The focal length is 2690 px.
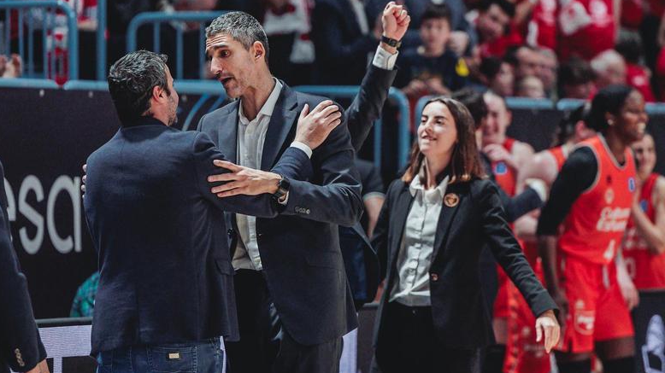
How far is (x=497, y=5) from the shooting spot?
23.7 m

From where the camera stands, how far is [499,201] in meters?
12.0

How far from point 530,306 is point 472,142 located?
4.13 feet

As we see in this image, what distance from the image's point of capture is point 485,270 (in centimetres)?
1663

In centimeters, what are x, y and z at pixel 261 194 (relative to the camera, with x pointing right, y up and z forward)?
(-24, -3, 914)

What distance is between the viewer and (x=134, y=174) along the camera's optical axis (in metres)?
8.94

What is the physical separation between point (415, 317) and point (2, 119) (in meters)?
2.76

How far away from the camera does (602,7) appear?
26.5m

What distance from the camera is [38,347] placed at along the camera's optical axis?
866 centimetres

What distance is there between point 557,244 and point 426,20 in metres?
4.56

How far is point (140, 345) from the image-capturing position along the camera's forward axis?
899cm

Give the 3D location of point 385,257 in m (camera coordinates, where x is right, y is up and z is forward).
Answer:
(0.25, -0.33, 12.67)

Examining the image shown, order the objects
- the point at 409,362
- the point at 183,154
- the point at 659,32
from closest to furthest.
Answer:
the point at 183,154 < the point at 409,362 < the point at 659,32

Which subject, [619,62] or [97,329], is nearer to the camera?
[97,329]

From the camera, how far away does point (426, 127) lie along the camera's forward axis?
12.3 metres

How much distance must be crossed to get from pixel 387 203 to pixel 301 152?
125 inches

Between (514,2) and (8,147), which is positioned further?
(514,2)

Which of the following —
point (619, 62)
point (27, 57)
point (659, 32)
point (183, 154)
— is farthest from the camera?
point (659, 32)

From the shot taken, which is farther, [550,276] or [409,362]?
[550,276]

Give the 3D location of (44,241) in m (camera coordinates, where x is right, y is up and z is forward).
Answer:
(-1.51, -0.29, 14.12)

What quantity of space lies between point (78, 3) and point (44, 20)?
180cm

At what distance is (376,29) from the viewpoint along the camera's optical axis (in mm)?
19777

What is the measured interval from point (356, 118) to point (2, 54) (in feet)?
22.4
